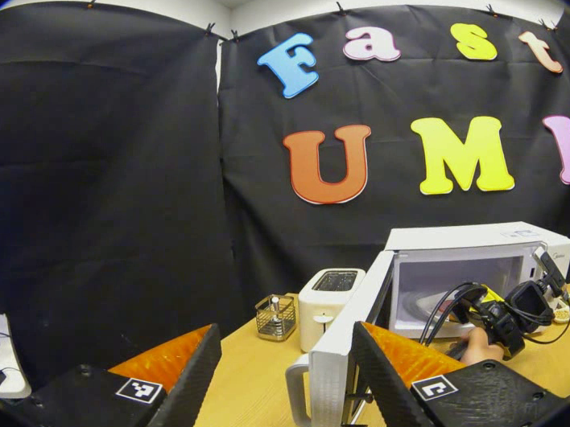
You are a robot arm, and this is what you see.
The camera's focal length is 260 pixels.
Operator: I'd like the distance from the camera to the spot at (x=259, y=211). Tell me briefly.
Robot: About 0.99 metres from the camera.
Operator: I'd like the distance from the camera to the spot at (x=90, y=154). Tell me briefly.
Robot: About 0.64 metres from the camera.
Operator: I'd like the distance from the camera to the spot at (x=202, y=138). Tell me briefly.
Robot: About 0.96 metres from the camera.
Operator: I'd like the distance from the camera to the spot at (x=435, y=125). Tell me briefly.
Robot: About 0.74 metres from the camera.
